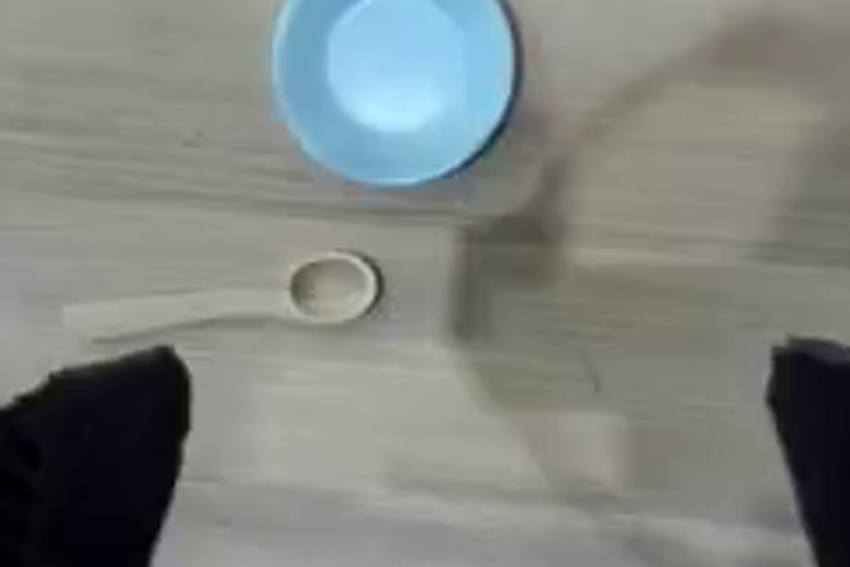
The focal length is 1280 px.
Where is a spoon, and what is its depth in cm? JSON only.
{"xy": [229, 306], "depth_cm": 43.7}
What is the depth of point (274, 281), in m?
0.43
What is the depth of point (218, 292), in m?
0.44
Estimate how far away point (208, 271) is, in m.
0.44
